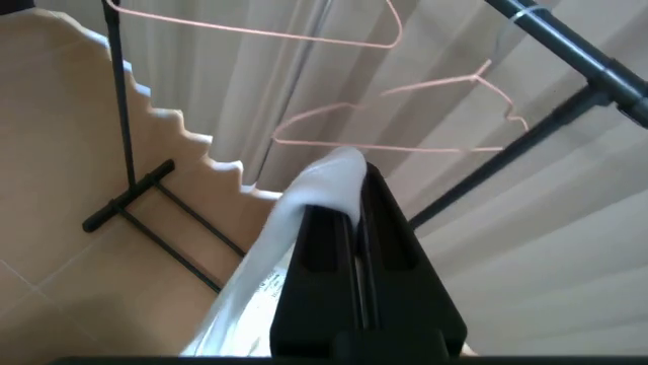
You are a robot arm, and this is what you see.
point 115,193 or point 477,215 nearer camera:
Point 477,215.
point 21,55 distance from viewpoint:
1374 mm.
camera depth of point 585,264:
833 mm.
viewer distance to point 406,189:
1039 mm.
Distance (point 477,215, point 554,292):
322 mm.
viewer distance to point 554,292:
946 mm.
